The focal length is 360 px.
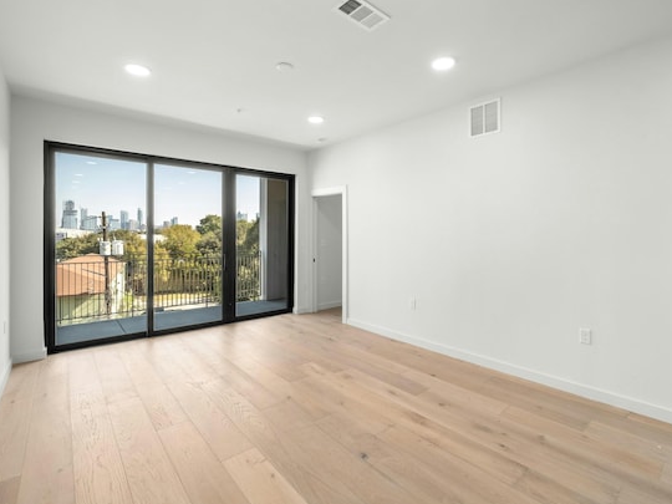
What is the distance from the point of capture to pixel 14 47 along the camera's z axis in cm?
279

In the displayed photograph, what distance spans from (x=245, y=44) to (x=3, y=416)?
319 centimetres

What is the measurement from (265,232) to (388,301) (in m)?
2.42

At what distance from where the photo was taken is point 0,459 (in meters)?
2.14

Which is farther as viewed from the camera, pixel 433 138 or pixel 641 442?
pixel 433 138

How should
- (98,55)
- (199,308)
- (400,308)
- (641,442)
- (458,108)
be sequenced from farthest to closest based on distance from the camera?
(199,308) > (400,308) > (458,108) > (98,55) > (641,442)

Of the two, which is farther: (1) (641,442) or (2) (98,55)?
(2) (98,55)

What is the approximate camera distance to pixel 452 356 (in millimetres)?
3798

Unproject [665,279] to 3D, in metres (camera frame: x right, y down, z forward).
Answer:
(2.33, 0.19, 2.43)

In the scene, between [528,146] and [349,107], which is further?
[349,107]

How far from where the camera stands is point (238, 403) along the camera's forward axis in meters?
2.78

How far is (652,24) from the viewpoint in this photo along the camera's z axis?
228 cm

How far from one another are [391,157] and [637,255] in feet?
9.08

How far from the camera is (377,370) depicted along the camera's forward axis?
346 centimetres

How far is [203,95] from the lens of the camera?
3642mm

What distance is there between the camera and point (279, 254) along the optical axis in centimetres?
606

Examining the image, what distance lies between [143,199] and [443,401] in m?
4.17

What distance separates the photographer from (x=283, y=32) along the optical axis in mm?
2509

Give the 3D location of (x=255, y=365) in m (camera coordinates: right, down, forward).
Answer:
(-0.79, 1.13, 3.61)

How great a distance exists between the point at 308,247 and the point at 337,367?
287 centimetres

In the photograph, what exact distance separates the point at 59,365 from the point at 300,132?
375cm

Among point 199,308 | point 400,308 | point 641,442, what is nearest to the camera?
point 641,442

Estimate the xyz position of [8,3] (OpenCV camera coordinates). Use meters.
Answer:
(-1.99, -1.51, 2.26)
